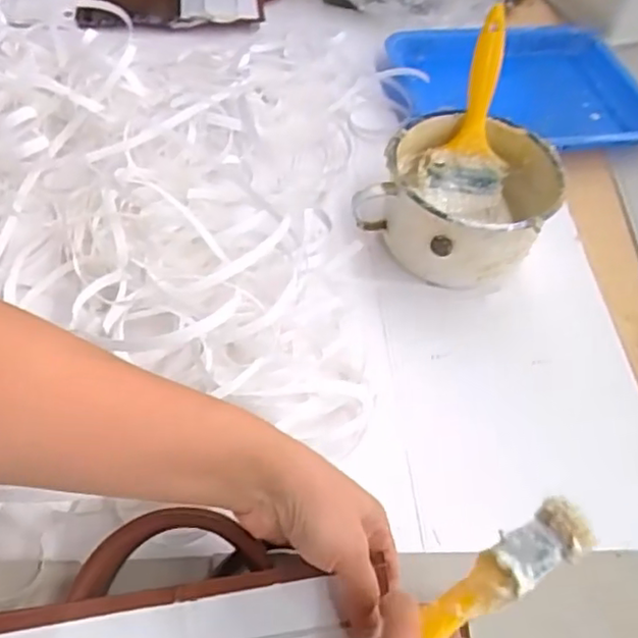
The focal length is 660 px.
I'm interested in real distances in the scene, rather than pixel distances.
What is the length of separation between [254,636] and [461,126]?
0.437 metres

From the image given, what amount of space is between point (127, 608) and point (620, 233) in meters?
0.528

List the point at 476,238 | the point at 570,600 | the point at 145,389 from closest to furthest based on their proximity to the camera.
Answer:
1. the point at 145,389
2. the point at 570,600
3. the point at 476,238

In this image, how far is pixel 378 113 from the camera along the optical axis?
2.383 ft

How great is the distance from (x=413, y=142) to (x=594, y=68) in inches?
12.82

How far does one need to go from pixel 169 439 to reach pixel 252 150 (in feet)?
1.308

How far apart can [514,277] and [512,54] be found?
1.151ft

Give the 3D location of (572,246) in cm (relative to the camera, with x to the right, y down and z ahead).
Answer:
(23.9, -6.9, 62.4)

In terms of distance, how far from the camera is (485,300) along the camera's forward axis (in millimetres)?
570

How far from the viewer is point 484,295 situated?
0.571 meters

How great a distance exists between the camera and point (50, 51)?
0.733 metres

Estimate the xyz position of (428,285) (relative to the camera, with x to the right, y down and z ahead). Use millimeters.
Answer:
(96, -29, 582)

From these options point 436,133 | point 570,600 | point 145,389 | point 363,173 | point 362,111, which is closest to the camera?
point 145,389

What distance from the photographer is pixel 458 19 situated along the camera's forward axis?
80.0cm

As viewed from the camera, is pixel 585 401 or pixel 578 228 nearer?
pixel 585 401

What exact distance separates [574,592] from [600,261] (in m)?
0.312

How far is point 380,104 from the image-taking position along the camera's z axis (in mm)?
729

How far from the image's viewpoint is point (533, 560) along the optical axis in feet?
1.013

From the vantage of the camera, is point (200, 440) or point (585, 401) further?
point (585, 401)

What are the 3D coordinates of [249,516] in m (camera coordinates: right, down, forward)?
(-0.036, 0.102, 0.342)

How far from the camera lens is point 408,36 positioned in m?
0.765

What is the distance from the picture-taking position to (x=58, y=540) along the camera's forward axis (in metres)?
0.428

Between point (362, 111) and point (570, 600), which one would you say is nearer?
point (570, 600)
